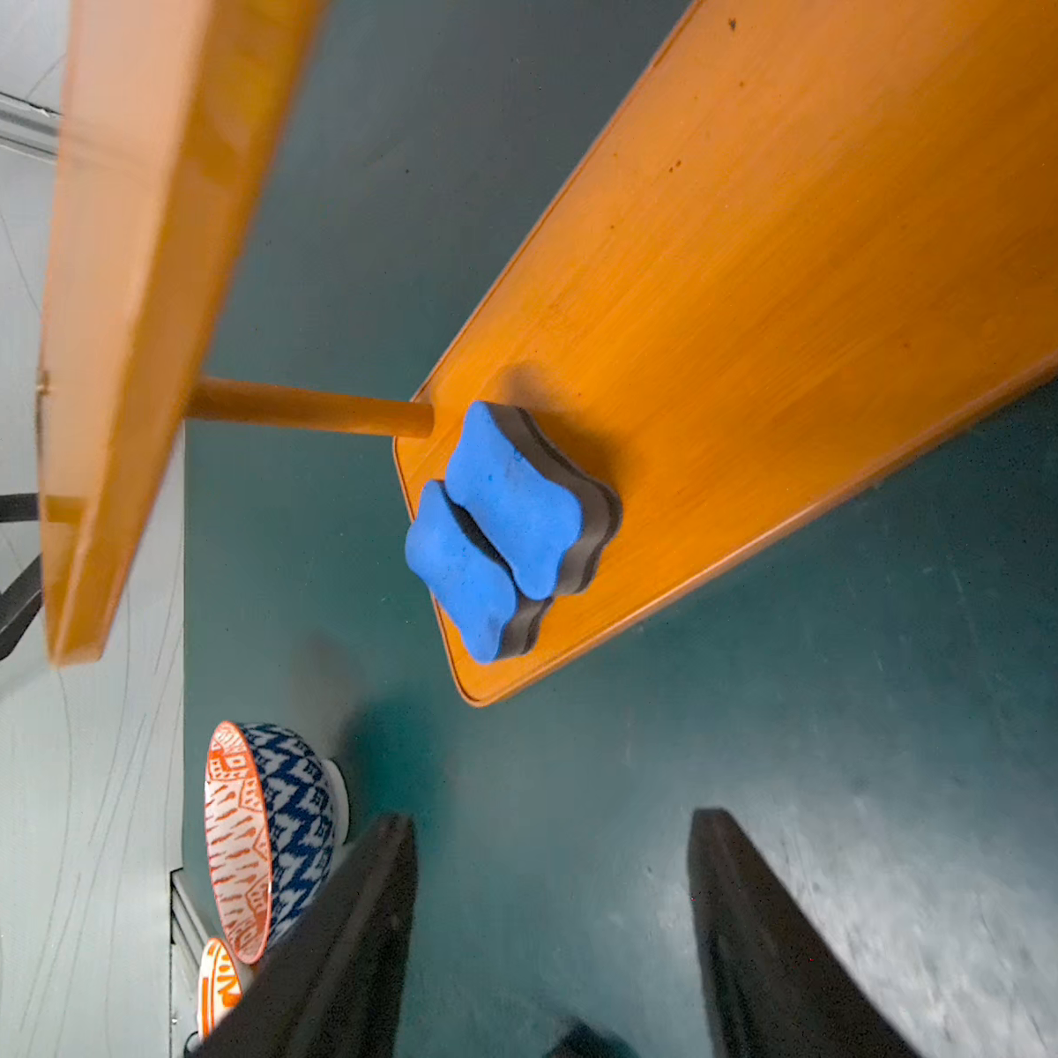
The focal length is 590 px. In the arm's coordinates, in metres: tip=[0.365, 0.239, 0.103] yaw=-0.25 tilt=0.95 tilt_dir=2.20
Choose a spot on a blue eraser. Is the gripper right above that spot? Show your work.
Blue eraser: at (450, 553)
Where the gripper would land: (804, 750)
Offset right in the image ≈ -0.112 m
Offset up in the image ≈ 0.050 m
Image right, in the arm's axes = (cos(yaw), sin(yaw)) = (cos(-0.25), sin(-0.25)) = (0.969, -0.247)
Image up, in the arm's axes = (-sin(yaw), cos(yaw)) = (0.247, 0.969)
Move = offset right × image right + offset up × image up = -0.112 × (0.969, -0.247) + 0.050 × (0.247, 0.969) = (-0.096, 0.076) m
Goal = tip + move = (0.365, 0.239) + (-0.096, 0.076) = (0.269, 0.315) m
Distance to move = √((-0.096)² + 0.076²) = 0.122 m
Lined up (within 0.02 m)? 0.122 ≥ 0.02, so no
